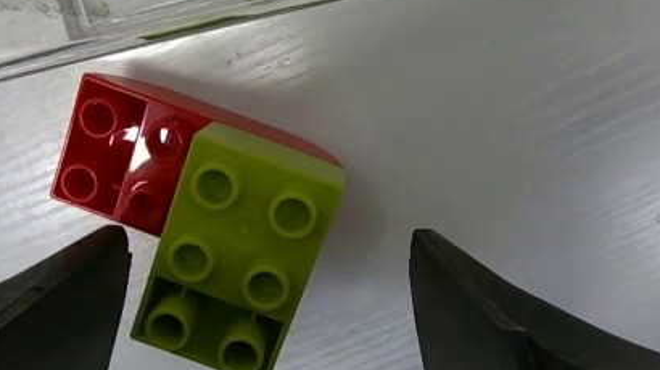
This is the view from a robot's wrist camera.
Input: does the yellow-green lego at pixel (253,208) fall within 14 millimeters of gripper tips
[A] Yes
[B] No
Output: [B]
